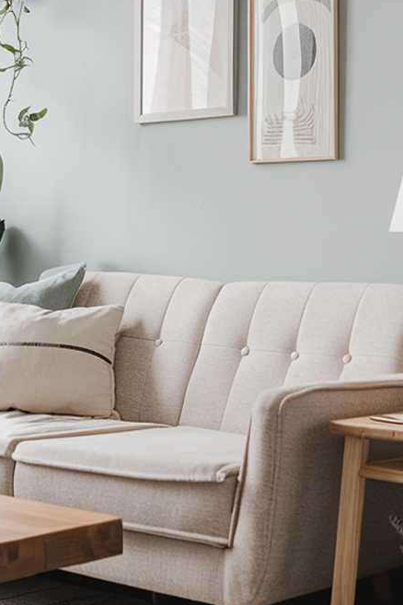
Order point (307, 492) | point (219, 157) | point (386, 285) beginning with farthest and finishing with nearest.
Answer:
point (219, 157), point (386, 285), point (307, 492)

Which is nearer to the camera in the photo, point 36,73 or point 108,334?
point 108,334

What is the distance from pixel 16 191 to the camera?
4333 mm

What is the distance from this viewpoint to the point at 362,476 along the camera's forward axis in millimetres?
2567

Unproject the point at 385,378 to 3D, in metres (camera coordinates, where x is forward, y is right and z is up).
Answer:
(2.84, 0.40, -0.17)

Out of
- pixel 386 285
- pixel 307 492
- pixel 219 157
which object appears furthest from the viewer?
pixel 219 157

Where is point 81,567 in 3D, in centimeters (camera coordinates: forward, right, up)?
(297, -28, -62)

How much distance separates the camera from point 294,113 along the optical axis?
352 centimetres

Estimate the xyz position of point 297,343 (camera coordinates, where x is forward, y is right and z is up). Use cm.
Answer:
(324, 24, -10)

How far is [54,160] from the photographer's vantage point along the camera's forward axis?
4210mm

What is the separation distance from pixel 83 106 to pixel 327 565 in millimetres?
1941

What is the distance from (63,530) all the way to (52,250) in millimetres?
2092

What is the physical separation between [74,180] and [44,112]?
24cm

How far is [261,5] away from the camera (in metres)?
3.58

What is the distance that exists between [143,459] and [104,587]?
0.77 metres

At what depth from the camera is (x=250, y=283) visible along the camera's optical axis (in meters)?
3.45

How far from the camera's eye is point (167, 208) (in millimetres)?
3874

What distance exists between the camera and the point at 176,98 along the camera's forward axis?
3.81m

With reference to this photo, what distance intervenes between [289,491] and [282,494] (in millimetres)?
21

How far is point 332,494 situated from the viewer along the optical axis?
8.86ft

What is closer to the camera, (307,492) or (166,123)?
(307,492)

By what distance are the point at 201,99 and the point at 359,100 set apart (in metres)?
0.56
